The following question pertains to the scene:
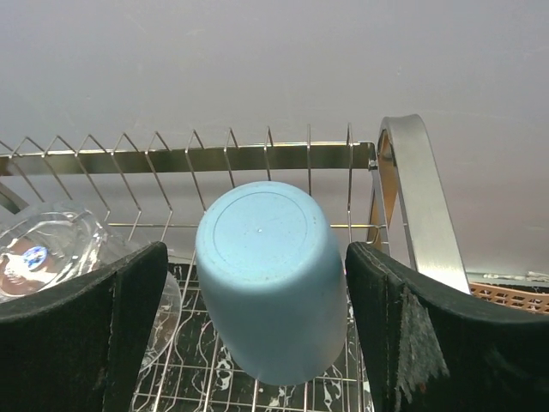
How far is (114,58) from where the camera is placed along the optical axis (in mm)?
350

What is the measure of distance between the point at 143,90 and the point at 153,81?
0.062 ft

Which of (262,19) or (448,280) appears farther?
(262,19)

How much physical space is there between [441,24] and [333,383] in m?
0.46

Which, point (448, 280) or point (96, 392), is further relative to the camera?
point (448, 280)

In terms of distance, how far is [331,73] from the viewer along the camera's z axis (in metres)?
0.33

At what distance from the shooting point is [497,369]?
0.06 meters

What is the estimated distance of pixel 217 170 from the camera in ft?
0.95

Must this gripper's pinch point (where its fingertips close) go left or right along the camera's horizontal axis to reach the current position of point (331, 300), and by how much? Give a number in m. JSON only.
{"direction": "right", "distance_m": 0.031}

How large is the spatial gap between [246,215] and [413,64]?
26.9cm

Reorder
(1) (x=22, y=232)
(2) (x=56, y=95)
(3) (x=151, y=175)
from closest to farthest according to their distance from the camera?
1. (1) (x=22, y=232)
2. (2) (x=56, y=95)
3. (3) (x=151, y=175)

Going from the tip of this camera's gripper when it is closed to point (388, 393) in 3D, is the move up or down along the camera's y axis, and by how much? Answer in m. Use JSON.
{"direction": "down", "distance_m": 0.038}

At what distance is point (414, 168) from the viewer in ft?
0.58

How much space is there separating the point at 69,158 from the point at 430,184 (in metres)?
0.29

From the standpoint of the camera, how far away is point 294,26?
30.3 cm

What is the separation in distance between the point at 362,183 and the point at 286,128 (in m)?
0.13

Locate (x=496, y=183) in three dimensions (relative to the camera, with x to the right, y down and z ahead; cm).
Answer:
(27.7, -3.3, 41.9)

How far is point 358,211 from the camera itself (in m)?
0.49

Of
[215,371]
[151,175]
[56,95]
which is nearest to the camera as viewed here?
[56,95]

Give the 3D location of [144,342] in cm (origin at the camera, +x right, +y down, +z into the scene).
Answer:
(-4.7, 4.8, 12.1)

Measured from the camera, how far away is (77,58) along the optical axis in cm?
35.4

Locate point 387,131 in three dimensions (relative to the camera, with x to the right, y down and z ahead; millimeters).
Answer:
(68, -47, 204)

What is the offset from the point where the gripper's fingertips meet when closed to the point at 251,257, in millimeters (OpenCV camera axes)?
(0, 1, -26)

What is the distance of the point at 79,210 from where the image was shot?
0.18 m

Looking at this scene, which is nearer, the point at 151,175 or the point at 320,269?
the point at 320,269

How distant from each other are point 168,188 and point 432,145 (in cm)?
36.4

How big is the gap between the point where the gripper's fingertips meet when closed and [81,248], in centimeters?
8.6
